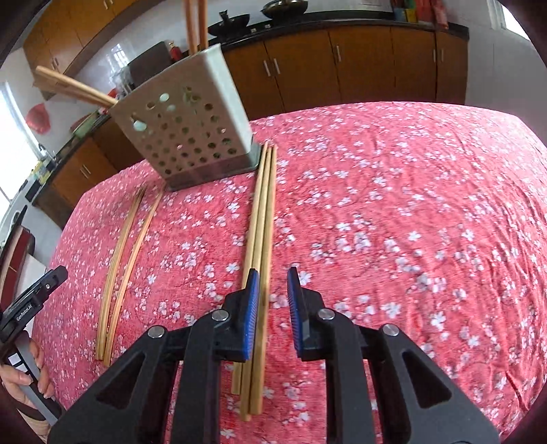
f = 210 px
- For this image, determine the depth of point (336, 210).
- 17.3 centimetres
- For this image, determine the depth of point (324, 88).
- 110.8 centimetres
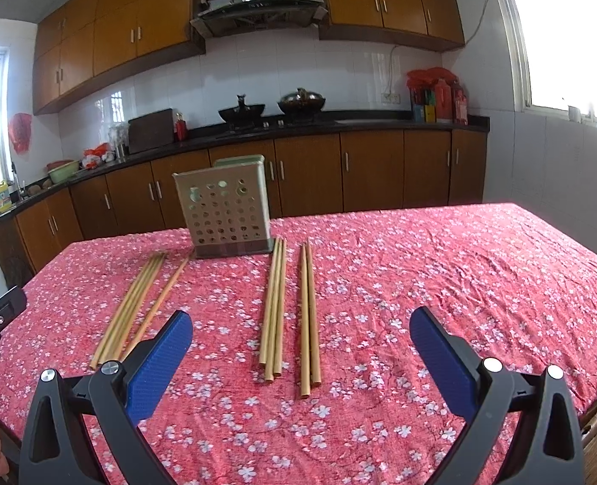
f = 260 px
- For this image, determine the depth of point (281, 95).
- 175.9 centimetres
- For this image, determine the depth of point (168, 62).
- 149.7 centimetres
